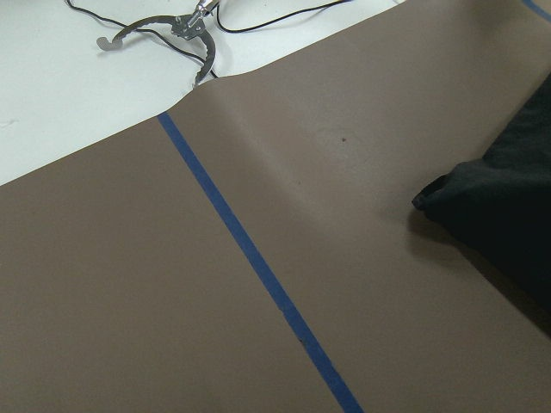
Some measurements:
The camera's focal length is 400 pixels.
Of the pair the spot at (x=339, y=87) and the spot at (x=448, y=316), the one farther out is the spot at (x=339, y=87).
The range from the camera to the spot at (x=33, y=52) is 0.57 metres.
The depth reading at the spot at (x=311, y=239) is 0.30 metres.
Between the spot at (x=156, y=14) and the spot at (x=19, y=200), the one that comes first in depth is the spot at (x=19, y=200).
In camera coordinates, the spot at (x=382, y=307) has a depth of 0.27 metres.
